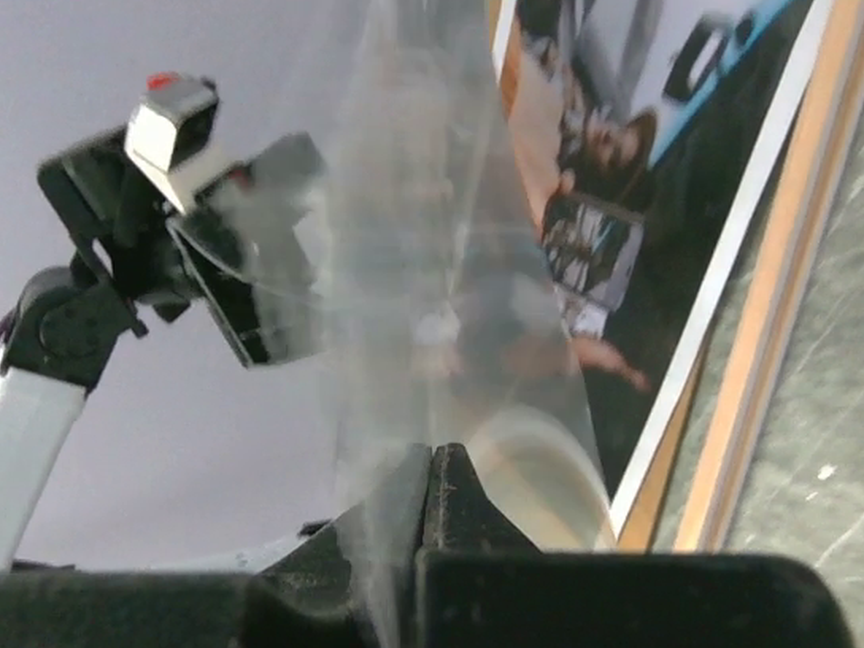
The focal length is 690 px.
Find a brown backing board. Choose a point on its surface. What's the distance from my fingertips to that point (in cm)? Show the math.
Where the fingertips would meet: at (436, 453), depth ~ 14.9 cm
Brown backing board: at (813, 199), depth ~ 36.0 cm
Ahead = object depth - fingertip depth = 36.0 - 14.9 = 21.1 cm
Right of the fingertips ~ 19.0 cm
Down from the fingertips ~ -10.7 cm
Distance = sqrt(ahead**2 + right**2 + down**2) = sqrt(21.1**2 + 19.0**2 + (-10.7)**2) = 30.3 cm
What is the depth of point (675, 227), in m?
0.435
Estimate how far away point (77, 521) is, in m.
0.808
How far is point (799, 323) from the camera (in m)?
0.373
